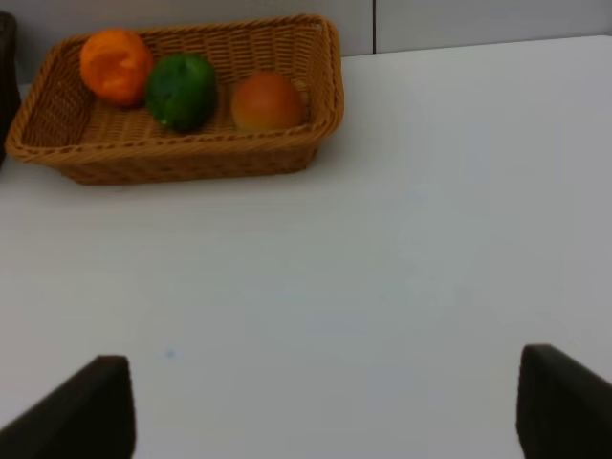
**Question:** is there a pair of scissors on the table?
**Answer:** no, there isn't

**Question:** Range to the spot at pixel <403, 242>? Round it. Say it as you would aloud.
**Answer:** Forty-seven centimetres.

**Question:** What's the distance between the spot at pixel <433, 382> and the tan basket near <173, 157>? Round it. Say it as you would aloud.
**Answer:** Twenty-seven centimetres.

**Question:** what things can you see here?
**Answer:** a wicker basket, two orange round items, a green round item, a white table, dark gripper fingers

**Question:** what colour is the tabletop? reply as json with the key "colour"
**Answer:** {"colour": "white"}

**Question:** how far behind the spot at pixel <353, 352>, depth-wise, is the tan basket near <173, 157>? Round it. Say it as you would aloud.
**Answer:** Seven centimetres.

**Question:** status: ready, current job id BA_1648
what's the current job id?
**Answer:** the current job id is BA_1648.

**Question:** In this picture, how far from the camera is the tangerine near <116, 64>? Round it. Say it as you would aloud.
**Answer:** Fifty-six centimetres.

